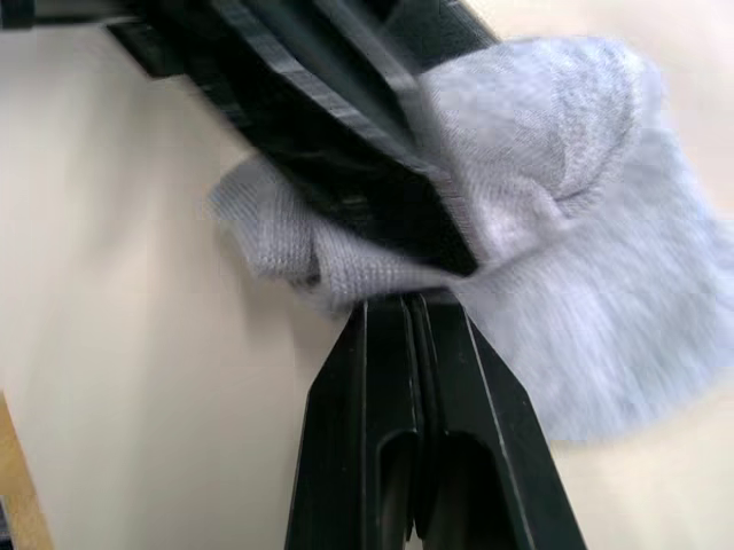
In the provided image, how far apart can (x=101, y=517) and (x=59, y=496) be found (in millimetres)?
11

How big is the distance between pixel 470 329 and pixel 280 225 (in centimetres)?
3.9

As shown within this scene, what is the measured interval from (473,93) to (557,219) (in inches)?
1.23

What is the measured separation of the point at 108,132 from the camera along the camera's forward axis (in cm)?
13.5

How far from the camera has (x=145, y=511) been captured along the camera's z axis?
0.084 meters

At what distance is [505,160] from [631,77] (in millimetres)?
34

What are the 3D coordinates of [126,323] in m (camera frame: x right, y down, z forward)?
(-0.055, 0.012, 0.103)

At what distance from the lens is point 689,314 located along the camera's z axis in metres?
0.096

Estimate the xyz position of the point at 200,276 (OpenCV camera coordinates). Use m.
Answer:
(-0.039, 0.001, 0.106)

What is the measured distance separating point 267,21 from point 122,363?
0.078 metres

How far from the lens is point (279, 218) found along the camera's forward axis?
0.279 feet

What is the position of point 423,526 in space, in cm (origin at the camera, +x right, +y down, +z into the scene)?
(0.8, 3.8, 6.6)

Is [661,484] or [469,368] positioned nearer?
[469,368]

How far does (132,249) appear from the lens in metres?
0.113

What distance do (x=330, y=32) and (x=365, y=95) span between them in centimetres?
1.1

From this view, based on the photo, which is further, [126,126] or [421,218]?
[126,126]

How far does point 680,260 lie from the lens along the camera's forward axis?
0.099m

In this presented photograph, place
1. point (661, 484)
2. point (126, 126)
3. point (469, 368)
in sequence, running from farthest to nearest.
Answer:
point (126, 126), point (661, 484), point (469, 368)

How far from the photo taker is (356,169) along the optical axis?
6.9 centimetres

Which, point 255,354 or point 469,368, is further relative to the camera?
point 255,354

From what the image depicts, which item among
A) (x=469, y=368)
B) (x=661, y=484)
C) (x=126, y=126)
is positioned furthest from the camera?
(x=126, y=126)

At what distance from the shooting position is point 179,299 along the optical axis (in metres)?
0.104

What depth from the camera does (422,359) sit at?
0.067 metres
